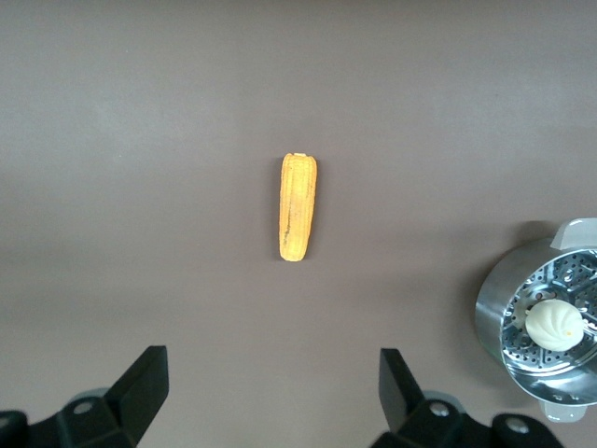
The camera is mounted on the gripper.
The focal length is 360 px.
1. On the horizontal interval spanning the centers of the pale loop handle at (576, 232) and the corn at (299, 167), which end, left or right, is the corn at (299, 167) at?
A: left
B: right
A
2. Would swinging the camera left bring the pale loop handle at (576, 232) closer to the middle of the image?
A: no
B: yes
A
